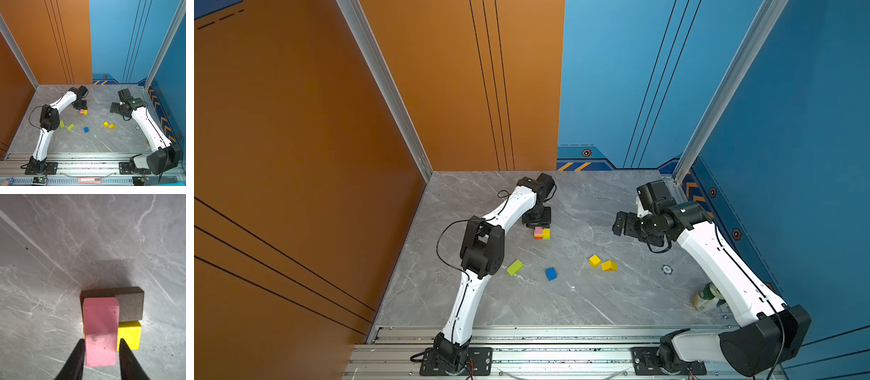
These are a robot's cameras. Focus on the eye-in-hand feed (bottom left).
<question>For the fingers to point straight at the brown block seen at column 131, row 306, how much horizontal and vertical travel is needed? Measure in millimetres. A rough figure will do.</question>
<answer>right by 29, up by 25</answer>
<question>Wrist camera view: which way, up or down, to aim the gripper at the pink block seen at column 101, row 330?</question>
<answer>up</answer>
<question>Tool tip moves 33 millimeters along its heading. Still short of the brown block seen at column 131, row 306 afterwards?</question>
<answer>no</answer>
